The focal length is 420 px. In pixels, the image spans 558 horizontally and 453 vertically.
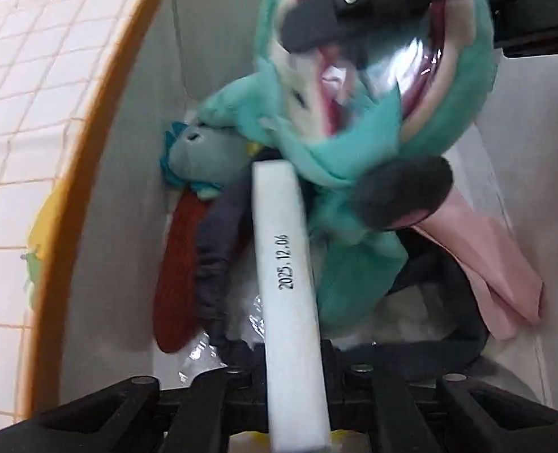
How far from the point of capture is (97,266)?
0.14 m

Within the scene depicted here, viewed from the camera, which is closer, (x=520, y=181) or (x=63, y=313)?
(x=63, y=313)

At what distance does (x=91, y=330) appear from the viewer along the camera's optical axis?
131 mm

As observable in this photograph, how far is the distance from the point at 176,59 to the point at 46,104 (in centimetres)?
12.8

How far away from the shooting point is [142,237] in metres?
0.19

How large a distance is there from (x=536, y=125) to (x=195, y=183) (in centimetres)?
20.5

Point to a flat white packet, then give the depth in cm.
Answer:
[287,280], 10.7 cm

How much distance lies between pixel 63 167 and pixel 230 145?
0.12m

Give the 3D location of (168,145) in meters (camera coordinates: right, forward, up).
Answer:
(-0.061, 0.228, 0.046)

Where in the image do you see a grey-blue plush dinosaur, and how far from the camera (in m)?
[202,150], 0.222 m

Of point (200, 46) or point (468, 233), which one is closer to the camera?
point (468, 233)

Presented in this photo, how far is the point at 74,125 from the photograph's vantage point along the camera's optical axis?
0.28 m

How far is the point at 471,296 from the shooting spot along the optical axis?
0.20 metres

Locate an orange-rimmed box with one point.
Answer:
[97,127]

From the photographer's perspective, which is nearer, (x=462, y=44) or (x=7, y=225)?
(x=462, y=44)

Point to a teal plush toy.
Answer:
(357, 211)

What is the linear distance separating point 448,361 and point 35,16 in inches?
19.03

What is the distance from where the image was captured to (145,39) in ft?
0.59

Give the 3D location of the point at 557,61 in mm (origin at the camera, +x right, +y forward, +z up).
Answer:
(155, 189, 97)

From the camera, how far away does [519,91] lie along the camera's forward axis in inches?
9.21

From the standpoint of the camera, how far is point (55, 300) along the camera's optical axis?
0.358ft
